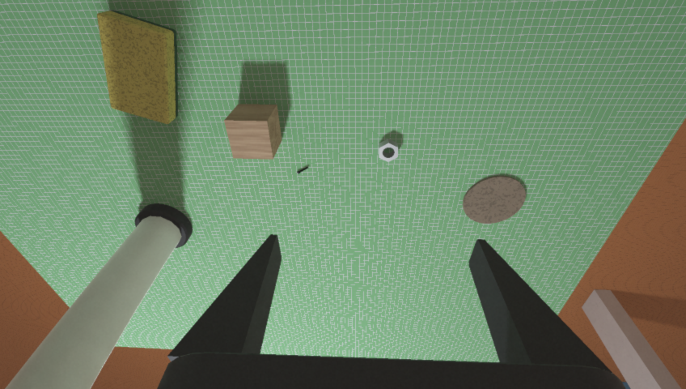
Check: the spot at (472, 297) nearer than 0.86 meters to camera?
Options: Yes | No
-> Yes
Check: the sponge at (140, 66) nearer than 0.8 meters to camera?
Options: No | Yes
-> Yes
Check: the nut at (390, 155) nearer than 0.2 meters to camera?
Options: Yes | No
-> No
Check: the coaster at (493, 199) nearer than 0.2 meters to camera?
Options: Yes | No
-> No
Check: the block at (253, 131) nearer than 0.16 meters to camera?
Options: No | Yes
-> No
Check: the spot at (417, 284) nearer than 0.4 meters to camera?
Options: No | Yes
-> No
